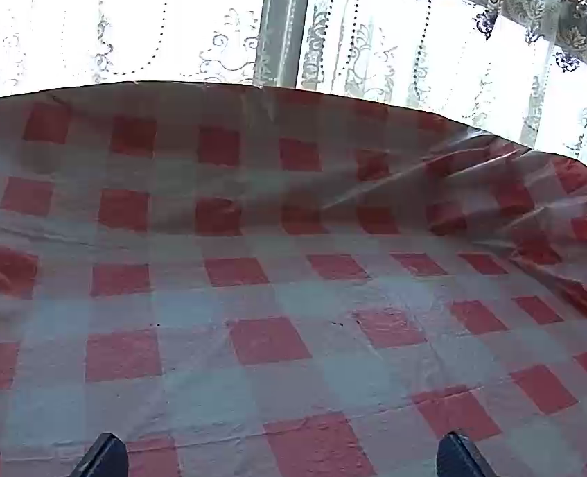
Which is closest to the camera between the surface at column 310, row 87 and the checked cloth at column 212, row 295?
the checked cloth at column 212, row 295
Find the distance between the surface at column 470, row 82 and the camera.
75.9 cm
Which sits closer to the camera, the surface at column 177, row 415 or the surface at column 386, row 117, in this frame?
the surface at column 177, row 415
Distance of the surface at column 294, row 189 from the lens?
56.8 cm
